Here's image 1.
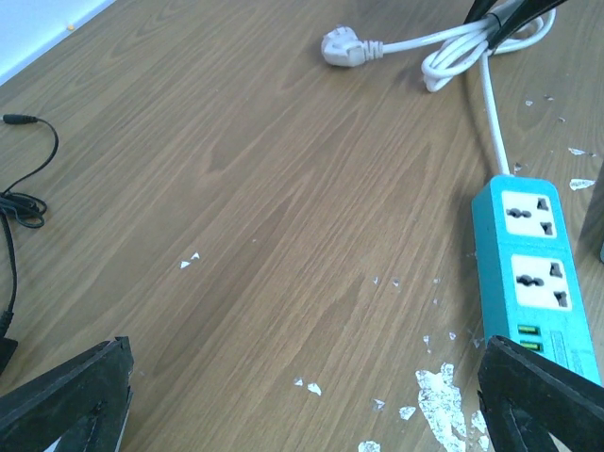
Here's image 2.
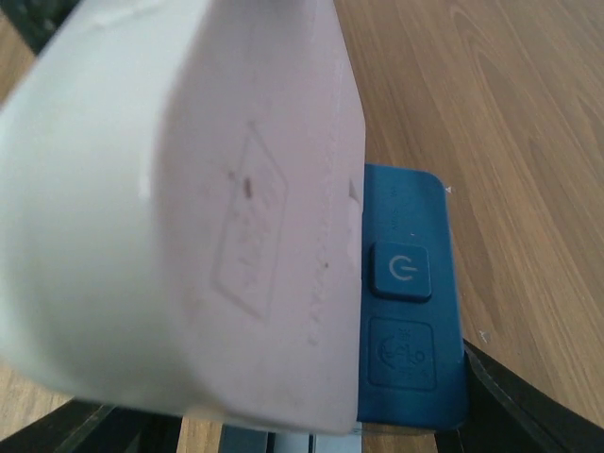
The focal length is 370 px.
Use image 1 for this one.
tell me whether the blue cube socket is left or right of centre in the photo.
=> Right
